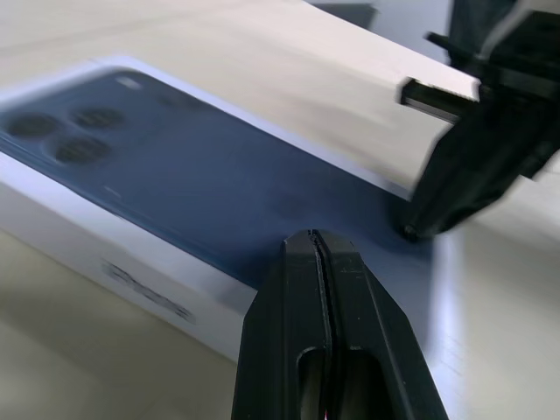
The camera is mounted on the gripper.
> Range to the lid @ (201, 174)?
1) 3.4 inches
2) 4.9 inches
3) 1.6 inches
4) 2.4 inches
2
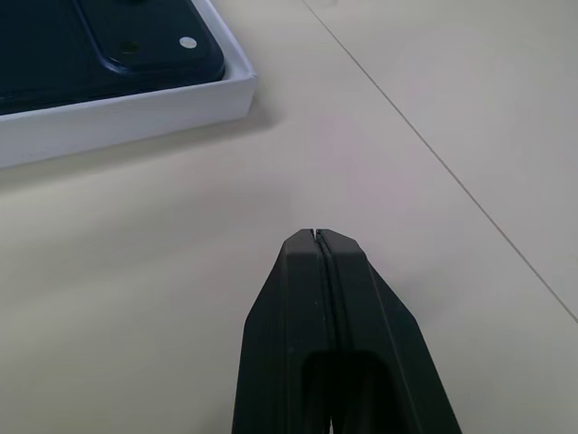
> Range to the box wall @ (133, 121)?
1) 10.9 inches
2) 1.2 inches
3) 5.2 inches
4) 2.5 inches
3
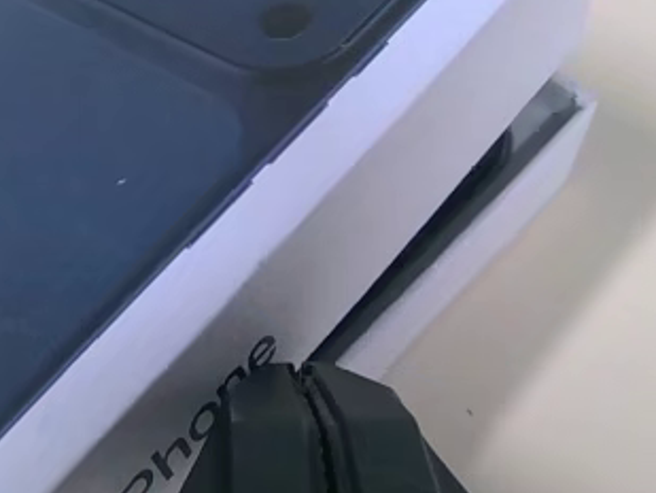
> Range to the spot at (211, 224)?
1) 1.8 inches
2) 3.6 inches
2
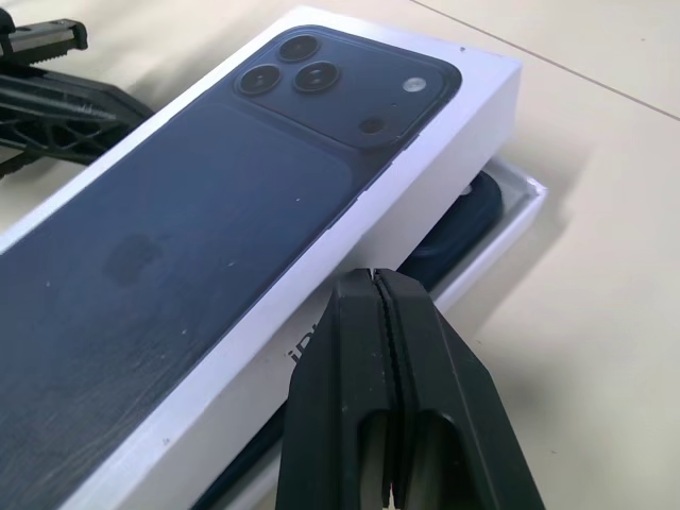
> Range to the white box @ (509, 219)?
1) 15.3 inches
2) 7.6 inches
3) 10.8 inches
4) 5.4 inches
4
